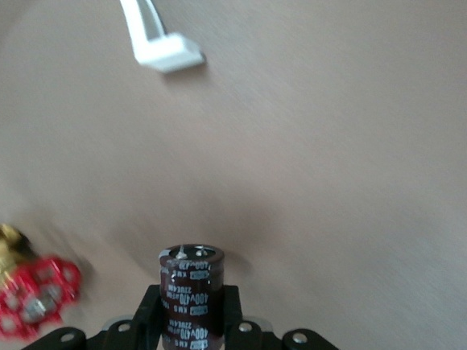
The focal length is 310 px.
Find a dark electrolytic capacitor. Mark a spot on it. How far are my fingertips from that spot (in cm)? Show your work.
Where the fingertips would meet: at (192, 314), depth ~ 16.4 cm
Dark electrolytic capacitor: at (192, 267), depth ~ 13.1 cm
Forward = object depth - fingertip depth = 13.1 - 16.4 = -3.3 cm
Right of the fingertips ~ 0.2 cm
Down from the fingertips ~ -3.3 cm
Total distance = sqrt(forward**2 + right**2 + down**2) = sqrt((-3.3)**2 + 0.2**2 + (-3.3)**2) = 4.7 cm
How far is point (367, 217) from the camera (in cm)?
15.6
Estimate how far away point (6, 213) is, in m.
0.206
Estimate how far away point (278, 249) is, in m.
0.169
